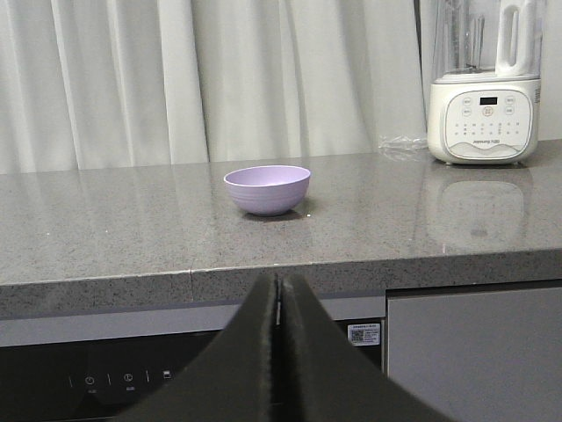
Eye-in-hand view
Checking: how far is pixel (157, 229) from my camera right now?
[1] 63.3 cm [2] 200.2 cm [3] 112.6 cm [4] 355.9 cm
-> 1
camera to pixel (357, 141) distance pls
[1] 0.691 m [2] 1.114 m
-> 2
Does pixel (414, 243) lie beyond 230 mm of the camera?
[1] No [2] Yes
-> 2
